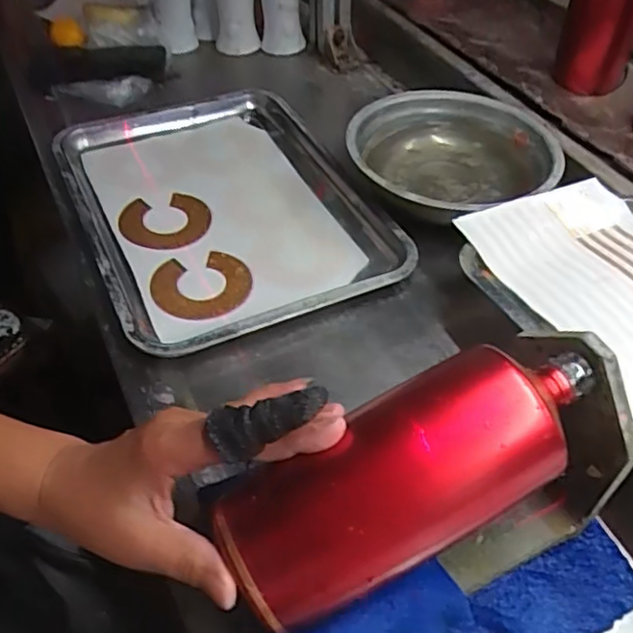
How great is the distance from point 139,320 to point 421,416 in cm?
27.9

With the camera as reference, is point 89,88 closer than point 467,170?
No

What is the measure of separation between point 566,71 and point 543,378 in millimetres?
490

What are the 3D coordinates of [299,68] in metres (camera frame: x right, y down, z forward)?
(-0.023, -0.340, 0.870)

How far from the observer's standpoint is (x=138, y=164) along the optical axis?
0.688 m

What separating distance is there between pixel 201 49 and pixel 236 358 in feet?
2.055

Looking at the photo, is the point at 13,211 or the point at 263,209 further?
the point at 13,211

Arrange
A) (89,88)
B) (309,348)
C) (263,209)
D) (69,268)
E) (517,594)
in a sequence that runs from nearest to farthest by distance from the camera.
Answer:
1. (517,594)
2. (309,348)
3. (263,209)
4. (89,88)
5. (69,268)

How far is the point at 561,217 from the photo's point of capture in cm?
52.5

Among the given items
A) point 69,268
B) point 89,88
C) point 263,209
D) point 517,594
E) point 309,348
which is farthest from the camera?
point 69,268

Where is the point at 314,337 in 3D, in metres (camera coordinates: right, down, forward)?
(-0.002, 0.017, 0.514)

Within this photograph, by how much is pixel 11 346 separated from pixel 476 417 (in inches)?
22.24

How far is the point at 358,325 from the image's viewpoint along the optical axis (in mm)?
519

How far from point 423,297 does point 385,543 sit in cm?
29.8

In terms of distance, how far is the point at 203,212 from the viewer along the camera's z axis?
622 mm

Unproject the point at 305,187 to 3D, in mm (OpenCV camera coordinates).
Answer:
(-11, -128, 629)

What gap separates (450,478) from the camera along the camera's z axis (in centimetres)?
30.2

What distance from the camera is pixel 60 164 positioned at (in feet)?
2.124

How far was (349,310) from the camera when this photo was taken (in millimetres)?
524

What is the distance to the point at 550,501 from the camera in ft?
1.312

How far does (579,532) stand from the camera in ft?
1.295

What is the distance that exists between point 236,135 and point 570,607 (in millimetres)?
579

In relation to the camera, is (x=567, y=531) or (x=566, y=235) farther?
(x=566, y=235)
